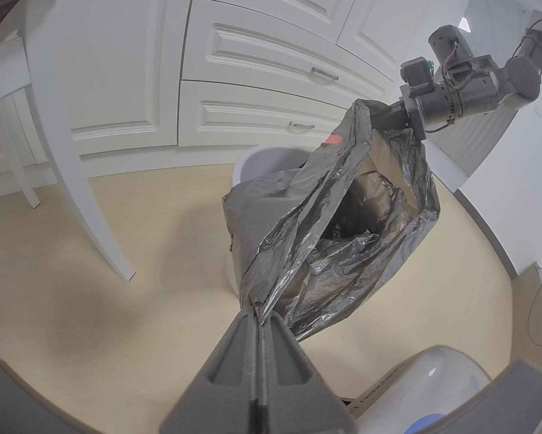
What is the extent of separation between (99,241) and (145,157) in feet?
1.129

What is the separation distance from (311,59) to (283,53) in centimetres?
9.3

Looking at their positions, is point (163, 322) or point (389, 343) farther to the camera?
point (389, 343)

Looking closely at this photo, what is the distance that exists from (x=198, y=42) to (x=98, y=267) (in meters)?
0.512

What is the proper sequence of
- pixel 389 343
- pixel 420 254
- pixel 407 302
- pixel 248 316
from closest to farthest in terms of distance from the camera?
pixel 248 316, pixel 389 343, pixel 407 302, pixel 420 254

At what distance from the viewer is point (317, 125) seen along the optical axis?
2.112ft

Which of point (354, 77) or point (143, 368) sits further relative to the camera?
point (354, 77)

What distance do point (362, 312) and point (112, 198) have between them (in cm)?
69.5

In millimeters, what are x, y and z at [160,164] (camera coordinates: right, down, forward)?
(-322, -156, 493)

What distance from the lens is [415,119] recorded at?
0.193m

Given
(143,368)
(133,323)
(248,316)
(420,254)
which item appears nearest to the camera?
(248,316)

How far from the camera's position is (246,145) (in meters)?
0.592

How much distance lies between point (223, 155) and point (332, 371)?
0.638 metres

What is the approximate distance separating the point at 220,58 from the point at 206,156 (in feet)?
0.940

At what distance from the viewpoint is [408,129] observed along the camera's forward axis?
0.227 metres

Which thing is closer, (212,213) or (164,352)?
(164,352)

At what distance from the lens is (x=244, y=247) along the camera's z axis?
0.113 metres

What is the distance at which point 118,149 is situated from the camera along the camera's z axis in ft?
1.253

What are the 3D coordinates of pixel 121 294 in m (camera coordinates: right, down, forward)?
(-0.275, 0.146, 0.278)

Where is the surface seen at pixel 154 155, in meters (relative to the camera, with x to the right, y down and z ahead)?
(-0.322, -0.173, 0.459)

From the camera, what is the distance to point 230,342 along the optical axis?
6.2 centimetres

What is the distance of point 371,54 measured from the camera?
47.4cm

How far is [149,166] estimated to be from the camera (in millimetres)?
480
